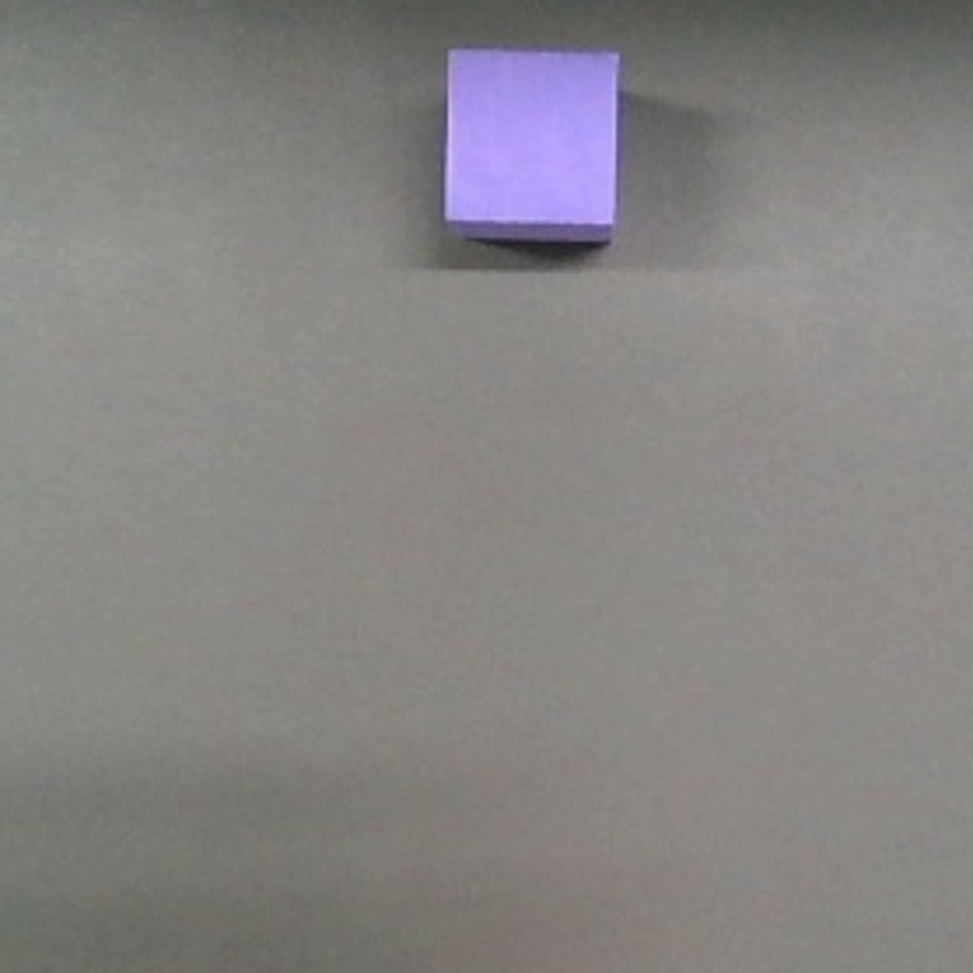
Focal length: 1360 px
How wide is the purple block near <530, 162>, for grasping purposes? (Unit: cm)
approx. 5.9 cm
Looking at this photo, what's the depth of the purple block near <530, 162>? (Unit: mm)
approx. 486 mm
